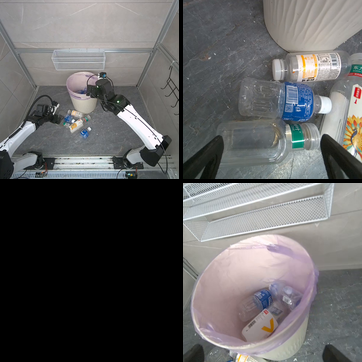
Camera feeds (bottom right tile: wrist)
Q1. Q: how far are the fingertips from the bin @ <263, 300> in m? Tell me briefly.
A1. Estimated at 0.335 m.

